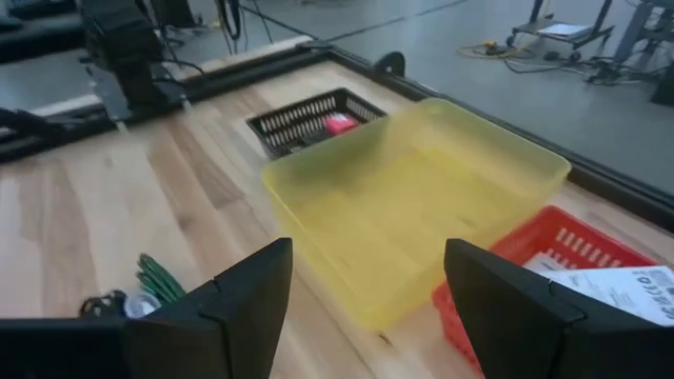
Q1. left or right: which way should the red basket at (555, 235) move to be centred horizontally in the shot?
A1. left

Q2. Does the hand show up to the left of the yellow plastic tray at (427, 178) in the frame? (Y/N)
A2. Y

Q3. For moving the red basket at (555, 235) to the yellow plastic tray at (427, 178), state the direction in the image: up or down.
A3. up

